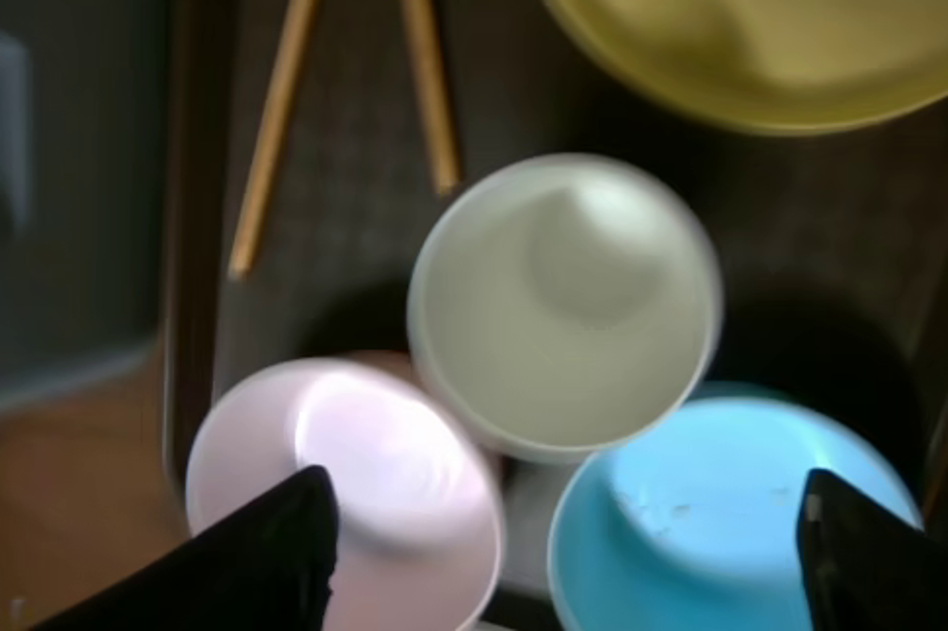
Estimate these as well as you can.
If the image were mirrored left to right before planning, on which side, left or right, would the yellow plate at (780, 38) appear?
left
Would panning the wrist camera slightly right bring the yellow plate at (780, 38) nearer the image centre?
yes
